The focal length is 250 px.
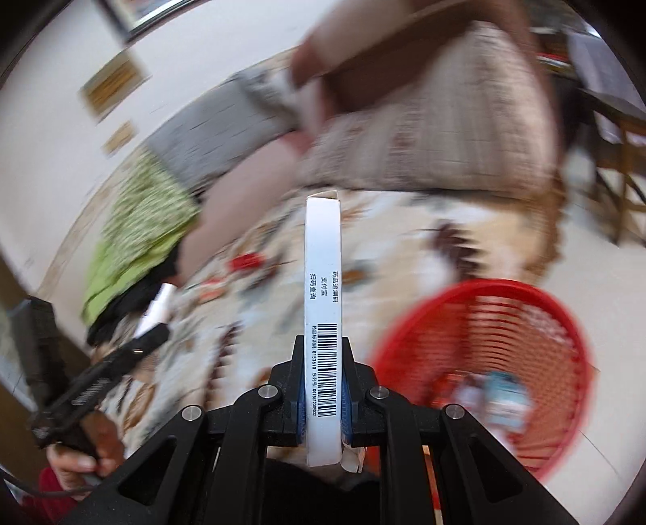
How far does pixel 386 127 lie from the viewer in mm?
496

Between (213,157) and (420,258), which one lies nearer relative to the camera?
(420,258)

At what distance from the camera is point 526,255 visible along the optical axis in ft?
0.847

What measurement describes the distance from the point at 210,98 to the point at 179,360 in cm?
95.3

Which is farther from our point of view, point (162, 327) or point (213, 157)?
point (213, 157)

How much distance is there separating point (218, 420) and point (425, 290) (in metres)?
0.259

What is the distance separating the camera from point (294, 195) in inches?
31.24

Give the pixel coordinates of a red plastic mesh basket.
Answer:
[497, 347]

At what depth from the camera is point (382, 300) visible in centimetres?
29.0

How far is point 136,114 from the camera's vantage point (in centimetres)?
70.4

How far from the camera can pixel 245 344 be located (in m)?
0.361

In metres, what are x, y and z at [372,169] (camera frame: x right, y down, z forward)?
(0.120, -0.243, 0.504)

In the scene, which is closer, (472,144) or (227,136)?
(472,144)

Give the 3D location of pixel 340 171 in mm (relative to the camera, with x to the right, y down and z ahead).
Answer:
(58, -282, 607)

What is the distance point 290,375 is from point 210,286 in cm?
59.6

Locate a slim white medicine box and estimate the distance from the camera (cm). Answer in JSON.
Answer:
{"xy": [323, 303], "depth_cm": 9.3}

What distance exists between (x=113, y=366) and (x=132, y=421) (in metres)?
0.412

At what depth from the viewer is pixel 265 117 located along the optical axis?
32.66 inches

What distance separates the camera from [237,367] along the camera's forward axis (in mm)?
330
